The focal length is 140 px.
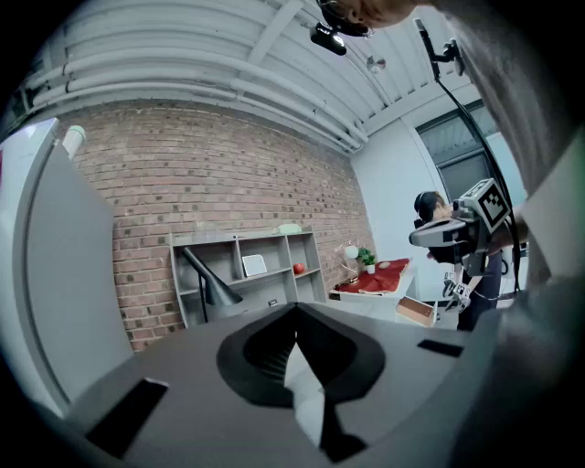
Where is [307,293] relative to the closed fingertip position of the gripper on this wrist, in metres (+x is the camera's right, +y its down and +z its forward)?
(0.105, 0.412, 0.909)

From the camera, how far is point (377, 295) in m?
0.816

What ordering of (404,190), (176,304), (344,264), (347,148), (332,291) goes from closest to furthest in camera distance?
1. (176,304)
2. (332,291)
3. (344,264)
4. (404,190)
5. (347,148)

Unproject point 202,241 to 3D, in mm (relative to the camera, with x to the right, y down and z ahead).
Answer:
(-418, 35, 569)

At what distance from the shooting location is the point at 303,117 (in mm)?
1303

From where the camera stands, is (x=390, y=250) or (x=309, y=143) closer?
(x=309, y=143)

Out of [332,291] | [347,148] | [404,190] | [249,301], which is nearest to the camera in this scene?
[249,301]

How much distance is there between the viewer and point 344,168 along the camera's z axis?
186.8 centimetres

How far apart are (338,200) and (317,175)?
393mm

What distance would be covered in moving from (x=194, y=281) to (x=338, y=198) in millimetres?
1583

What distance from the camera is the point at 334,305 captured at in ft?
2.893

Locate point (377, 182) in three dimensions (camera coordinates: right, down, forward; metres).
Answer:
(1.294, -0.793, 1.836)

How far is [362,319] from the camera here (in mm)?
71

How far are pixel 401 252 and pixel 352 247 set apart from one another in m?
1.107

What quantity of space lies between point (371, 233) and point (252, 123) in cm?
208.5

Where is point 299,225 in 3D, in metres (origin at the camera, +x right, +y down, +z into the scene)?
(0.051, -0.073, 1.127)

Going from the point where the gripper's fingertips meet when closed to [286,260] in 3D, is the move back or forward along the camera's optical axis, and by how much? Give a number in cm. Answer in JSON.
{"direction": "forward", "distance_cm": 75.9}

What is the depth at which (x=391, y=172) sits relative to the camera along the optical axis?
1.670 metres

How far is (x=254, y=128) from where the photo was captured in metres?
1.066

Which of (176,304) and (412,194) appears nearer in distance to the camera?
(176,304)

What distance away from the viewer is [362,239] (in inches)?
67.97

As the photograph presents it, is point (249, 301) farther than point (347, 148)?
No

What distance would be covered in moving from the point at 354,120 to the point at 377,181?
3.364 feet

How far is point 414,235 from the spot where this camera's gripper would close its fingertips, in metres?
0.241

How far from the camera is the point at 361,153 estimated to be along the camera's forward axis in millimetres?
1965

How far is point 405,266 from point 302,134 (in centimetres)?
189.5

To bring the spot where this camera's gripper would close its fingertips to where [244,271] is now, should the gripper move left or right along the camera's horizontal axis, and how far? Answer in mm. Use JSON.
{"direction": "left", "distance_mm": 282}
